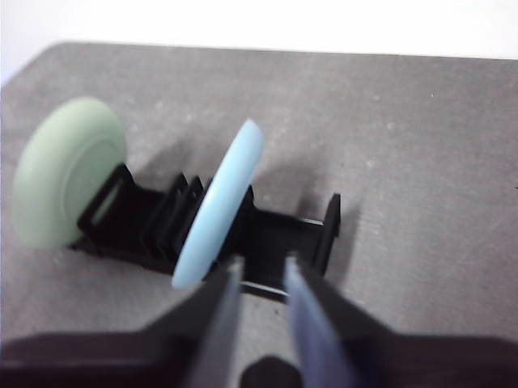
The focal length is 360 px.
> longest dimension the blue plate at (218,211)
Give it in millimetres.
approximately 177 mm
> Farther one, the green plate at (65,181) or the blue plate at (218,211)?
the green plate
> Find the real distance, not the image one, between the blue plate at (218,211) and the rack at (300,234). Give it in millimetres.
approximately 185 mm
